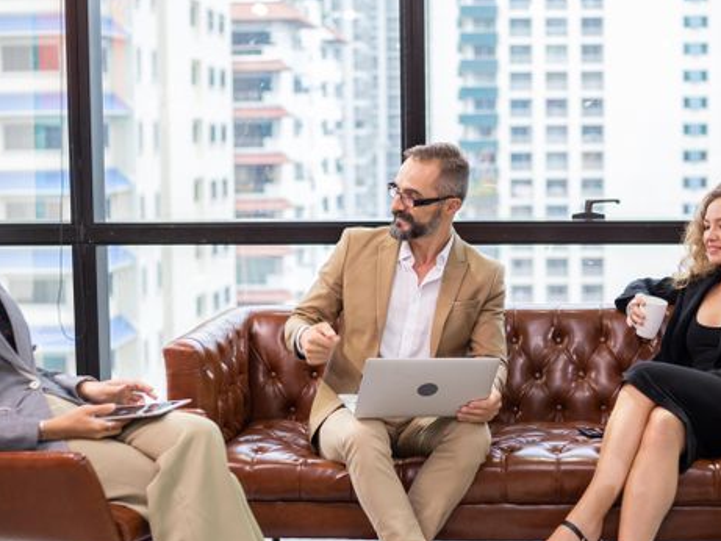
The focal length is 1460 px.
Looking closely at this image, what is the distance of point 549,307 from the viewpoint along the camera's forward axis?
5.08 meters

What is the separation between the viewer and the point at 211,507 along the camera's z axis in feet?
12.5

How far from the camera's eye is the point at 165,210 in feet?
18.9

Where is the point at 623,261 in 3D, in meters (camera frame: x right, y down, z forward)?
(1.00, -0.03, 5.50)

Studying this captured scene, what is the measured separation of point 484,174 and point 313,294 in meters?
1.16

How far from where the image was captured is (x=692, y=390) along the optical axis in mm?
4241

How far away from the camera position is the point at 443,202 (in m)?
4.56

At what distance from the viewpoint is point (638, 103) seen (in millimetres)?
5480

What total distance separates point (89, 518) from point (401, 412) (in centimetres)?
97

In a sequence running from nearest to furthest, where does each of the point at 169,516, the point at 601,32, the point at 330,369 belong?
the point at 169,516, the point at 330,369, the point at 601,32

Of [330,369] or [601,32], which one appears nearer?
[330,369]

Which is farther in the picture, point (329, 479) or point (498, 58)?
point (498, 58)

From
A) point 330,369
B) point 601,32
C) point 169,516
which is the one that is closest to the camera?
point 169,516

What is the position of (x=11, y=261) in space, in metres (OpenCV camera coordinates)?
(-1.39, -0.03, 5.86)

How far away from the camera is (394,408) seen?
4229mm

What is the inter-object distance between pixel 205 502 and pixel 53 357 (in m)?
2.26

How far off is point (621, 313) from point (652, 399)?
2.50ft

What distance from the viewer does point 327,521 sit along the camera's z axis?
14.1 feet

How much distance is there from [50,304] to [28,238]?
278 millimetres

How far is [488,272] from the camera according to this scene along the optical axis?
4641mm

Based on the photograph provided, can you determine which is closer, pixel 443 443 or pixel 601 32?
pixel 443 443

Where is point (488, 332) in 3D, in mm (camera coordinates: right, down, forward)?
(406, 196, 4604)

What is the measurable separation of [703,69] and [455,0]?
3.16 ft
